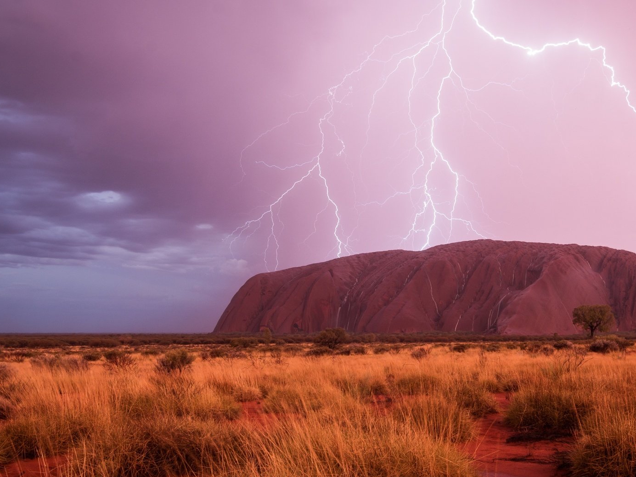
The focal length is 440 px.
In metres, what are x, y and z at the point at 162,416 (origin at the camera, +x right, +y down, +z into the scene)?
(-2.03, 2.37, 5.89)

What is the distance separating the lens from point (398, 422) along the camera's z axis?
509 centimetres

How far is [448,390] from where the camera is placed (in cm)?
763

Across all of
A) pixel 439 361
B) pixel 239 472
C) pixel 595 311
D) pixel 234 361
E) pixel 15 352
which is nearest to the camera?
pixel 239 472

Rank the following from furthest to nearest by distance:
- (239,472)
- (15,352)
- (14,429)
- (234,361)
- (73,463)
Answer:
(15,352) > (234,361) > (14,429) > (73,463) > (239,472)

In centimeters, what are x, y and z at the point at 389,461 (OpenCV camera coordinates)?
(60, 187, 359)

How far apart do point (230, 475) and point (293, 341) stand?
50.3 metres

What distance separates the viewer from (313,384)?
969cm

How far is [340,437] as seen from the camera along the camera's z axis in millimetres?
3821

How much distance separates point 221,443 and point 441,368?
843 centimetres

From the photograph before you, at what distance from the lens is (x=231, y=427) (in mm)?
5517

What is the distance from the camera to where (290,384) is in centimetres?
1007

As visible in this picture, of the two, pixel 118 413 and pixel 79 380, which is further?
pixel 79 380

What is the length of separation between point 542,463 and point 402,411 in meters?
1.73

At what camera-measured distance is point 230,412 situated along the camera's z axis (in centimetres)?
765

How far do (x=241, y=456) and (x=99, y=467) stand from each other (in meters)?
1.33

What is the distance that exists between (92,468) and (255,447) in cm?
153

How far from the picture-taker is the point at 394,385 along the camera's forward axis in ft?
33.9

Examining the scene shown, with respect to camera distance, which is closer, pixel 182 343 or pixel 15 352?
pixel 15 352

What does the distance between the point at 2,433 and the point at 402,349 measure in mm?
25880

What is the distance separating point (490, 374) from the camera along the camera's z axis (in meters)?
11.4

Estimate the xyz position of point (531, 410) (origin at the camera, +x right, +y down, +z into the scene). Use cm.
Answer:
(341, 276, 668)
